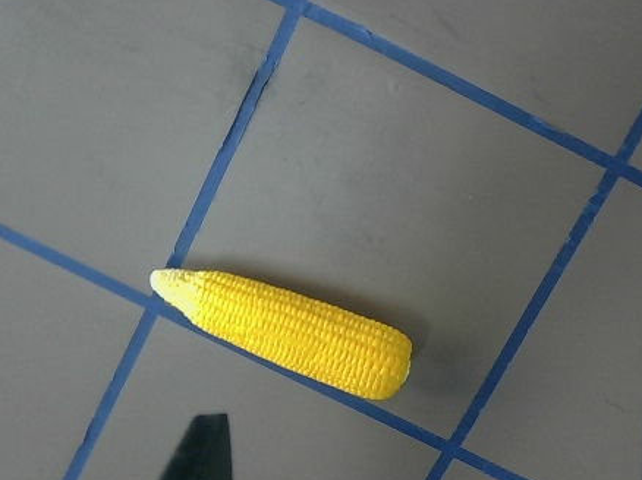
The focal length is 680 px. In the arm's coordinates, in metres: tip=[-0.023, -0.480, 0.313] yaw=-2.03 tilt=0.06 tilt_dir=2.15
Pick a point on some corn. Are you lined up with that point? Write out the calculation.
Corn: pixel (348, 350)
Going straight down, the gripper lands at: (410, 196)
Gap right in the picture: about -0.042 m
Gap up in the picture: about -0.094 m
Picture right, in the arm's axes = (cos(yaw), sin(yaw)) = (cos(-2.03), sin(-2.03)) = (-0.443, -0.896)
Picture up, in the arm's axes = (-sin(yaw), cos(yaw)) = (0.896, -0.443)
Move = gap right * picture right + gap up * picture up = -0.042 * (-0.443, -0.896) + (-0.094) * (0.896, -0.443) = (-0.066, 0.079) m
Target = tip + move = (-0.023, -0.480) + (-0.066, 0.079) = (-0.089, -0.401) m
Distance to move = sqrt((-0.066)^2 + 0.079^2) = 0.103 m
Lined up (within 0.02 m)? 0.103 >= 0.02, so no
